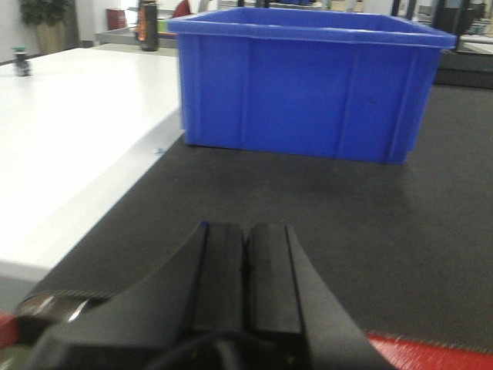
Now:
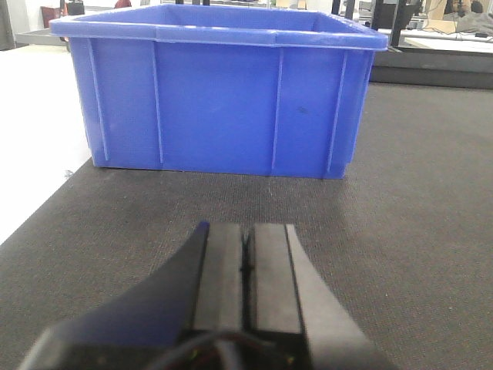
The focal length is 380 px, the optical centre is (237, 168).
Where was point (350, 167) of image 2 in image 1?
[411, 155]
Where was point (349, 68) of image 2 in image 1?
[417, 65]
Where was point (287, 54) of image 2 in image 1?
[363, 50]
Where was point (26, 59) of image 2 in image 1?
[106, 54]
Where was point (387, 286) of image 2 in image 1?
[444, 246]
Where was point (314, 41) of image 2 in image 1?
[388, 39]
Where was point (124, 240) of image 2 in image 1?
[221, 197]
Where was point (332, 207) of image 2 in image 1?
[394, 186]
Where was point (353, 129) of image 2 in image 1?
[416, 120]
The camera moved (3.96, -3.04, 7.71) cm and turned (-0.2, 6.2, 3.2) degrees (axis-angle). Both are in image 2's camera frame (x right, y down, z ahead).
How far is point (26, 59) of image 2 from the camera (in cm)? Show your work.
In image 1: (106, 54)
Lens distortion: small
With the camera's turn undone = (106, 54) rotated by (0.2, -6.2, -3.2) degrees = (51, 56)
Shift in x = 51 − 26 = 25 px
Pixels from centre = 51 − 237 = -186 px
Depth = (focal length × move right − pixels from centre × move ahead) / shift = (380 × 3.96 − (-186) × 7.71) / 25 = (1504.8 − (-1434.06)) / 25 = 2938.86 / 25 = 117.6 cm
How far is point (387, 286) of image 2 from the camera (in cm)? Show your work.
In image 1: (444, 246)
Lens distortion: small
With the camera's turn undone = (444, 246) rotated by (0.2, -6.2, -3.2) degrees = (397, 231)
Shift in y = 231 − 286 = -55 px
Pixels from centre = 231 − 168 = 63 px
Depth = (focal length × move down − pixels from centre × move ahead) / shift = (380 × (-3.04) − 63 × 7.71) / (-55) = (-1155.2 − 485.73) / (-55) = -1640.93 / (-55) = 29.8 cm
